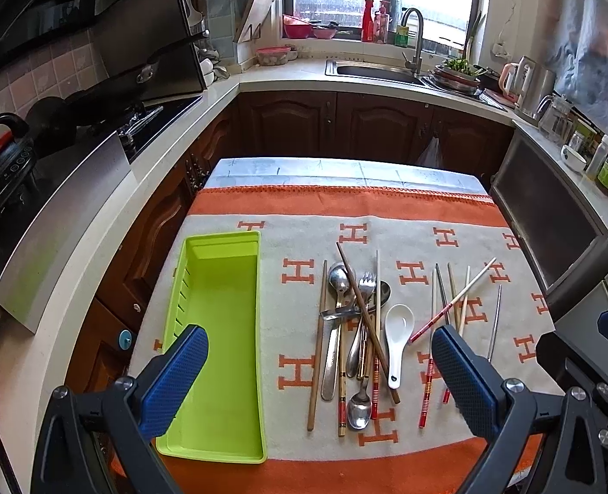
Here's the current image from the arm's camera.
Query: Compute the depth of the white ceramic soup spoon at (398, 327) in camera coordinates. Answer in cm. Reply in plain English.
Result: About 31.8 cm from the camera.
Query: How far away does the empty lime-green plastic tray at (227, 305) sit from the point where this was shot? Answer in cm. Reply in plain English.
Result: 34.4 cm, roughly.
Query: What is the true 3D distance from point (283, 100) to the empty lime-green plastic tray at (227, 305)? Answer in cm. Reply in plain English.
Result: Around 76.8 cm.
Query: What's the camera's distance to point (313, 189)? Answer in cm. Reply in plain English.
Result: Roughly 50.7 cm from the viewpoint.
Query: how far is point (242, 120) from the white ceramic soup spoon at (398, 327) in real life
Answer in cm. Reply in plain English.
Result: Approximately 88.6 cm.
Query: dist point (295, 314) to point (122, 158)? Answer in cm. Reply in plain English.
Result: 41.3 cm or so.
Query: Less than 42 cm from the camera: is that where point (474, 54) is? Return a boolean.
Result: false
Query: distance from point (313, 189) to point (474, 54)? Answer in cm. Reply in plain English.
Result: Straight line: 141.3 cm.
